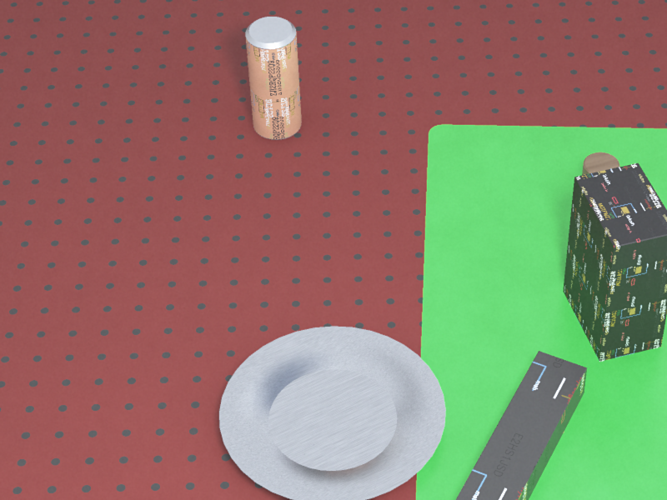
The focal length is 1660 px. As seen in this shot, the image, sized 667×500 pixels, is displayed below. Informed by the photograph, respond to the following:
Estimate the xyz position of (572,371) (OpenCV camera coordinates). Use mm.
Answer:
(219, 111, 1523)

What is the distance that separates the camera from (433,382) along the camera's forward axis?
1.549m

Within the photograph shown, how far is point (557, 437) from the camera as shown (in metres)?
1.501

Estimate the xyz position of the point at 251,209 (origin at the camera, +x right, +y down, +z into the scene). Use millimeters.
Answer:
(-86, -42, 1739)

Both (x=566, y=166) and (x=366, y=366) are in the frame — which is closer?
(x=366, y=366)

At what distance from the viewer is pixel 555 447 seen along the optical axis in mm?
1508

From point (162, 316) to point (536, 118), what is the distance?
18.91 inches

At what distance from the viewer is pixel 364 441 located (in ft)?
4.978

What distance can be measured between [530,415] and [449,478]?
9.2 cm

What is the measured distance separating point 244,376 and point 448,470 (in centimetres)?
21.3

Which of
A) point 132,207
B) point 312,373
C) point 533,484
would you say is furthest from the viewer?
point 132,207

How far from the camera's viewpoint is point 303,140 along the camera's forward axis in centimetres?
181.1

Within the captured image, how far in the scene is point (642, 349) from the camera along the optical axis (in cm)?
158.4

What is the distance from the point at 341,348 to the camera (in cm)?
158.6

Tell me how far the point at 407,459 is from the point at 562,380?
6.30 inches

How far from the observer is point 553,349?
1592mm

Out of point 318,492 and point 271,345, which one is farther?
point 271,345
